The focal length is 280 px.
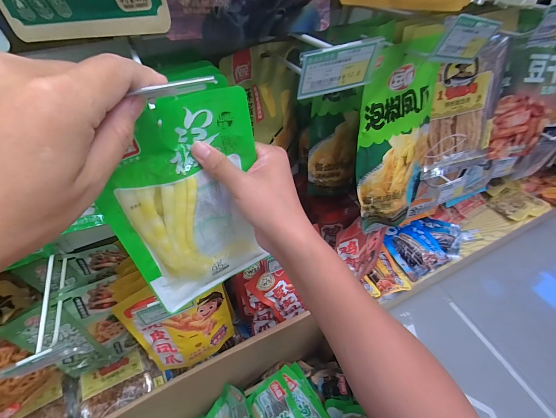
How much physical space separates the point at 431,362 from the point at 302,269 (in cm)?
15.2

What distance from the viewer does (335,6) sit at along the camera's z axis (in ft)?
1.392

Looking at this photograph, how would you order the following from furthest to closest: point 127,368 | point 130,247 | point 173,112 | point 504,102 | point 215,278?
1. point 127,368
2. point 504,102
3. point 215,278
4. point 130,247
5. point 173,112

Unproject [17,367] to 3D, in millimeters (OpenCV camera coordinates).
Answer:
(-310, 188, 330)

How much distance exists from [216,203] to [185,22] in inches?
6.45

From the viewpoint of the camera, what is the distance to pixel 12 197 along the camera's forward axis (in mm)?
113

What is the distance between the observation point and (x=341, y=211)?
22.59 inches

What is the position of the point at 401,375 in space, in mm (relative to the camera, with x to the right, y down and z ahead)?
(107, 145, 245)

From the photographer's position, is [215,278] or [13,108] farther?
[215,278]

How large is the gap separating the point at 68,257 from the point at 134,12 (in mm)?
438

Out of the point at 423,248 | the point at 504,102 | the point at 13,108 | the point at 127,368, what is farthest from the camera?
the point at 423,248

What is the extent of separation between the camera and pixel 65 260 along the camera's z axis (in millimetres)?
487

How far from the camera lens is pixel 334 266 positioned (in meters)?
0.253

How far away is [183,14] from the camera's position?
0.779 feet

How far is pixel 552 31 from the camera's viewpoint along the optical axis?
0.348 metres

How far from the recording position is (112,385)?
24.78 inches

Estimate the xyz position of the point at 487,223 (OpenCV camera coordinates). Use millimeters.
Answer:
(724, 51, 976)

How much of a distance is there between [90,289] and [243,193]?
0.372 m

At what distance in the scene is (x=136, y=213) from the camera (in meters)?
0.261

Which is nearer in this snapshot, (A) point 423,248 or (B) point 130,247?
(B) point 130,247

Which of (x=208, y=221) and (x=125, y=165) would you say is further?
(x=208, y=221)

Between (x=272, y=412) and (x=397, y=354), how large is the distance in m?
0.484

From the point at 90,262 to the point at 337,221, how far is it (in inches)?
18.93
